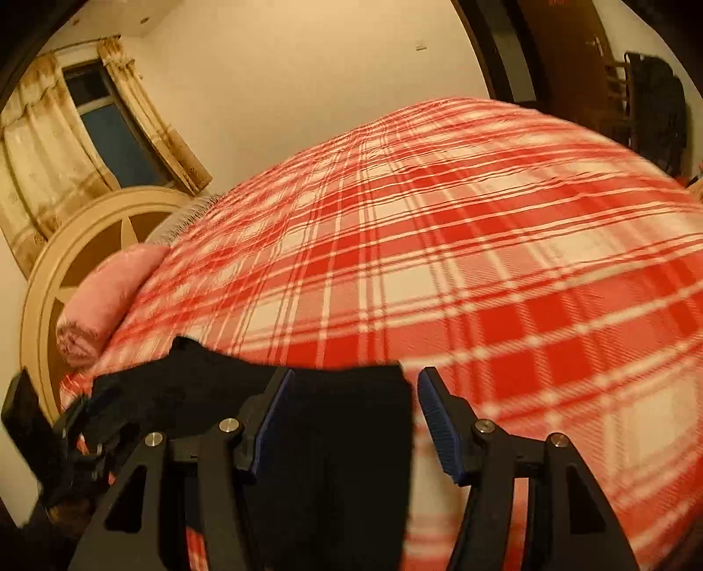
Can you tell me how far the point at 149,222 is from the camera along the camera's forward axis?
50.78 inches

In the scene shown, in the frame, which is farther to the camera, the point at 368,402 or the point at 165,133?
the point at 165,133

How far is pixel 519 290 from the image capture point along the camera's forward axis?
180 mm

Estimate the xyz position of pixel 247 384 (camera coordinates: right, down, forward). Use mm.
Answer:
(-96, 75, 222)

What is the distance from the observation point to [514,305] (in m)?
0.174

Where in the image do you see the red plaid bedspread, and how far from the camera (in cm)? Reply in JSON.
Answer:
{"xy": [505, 263], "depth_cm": 20.4}

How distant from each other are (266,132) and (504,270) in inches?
93.15

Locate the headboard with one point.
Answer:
(66, 263)

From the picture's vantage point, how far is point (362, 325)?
226 mm

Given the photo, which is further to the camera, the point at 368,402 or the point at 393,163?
the point at 393,163

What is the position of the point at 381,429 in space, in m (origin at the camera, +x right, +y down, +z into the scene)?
(0.017, 0.079, 0.154)

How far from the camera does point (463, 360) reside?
0.166 meters

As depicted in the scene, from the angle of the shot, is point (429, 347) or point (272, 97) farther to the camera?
point (272, 97)

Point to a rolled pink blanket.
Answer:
(105, 299)

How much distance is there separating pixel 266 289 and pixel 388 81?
2.175 m

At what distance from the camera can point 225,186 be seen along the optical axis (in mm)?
2054

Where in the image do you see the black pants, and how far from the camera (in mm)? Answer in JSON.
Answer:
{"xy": [333, 460], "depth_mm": 148}

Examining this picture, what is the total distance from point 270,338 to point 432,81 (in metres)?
2.346

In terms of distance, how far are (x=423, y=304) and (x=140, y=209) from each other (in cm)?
181.1

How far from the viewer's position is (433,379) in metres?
0.107

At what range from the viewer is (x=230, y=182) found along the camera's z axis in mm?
2078
